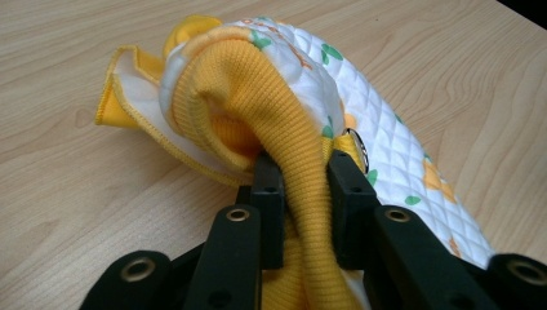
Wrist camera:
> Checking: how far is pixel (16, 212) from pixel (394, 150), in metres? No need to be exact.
0.20
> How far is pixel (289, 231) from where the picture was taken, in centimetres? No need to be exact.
9
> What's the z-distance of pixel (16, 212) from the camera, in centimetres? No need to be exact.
15
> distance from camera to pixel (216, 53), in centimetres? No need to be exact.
8
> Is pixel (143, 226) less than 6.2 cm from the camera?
No.
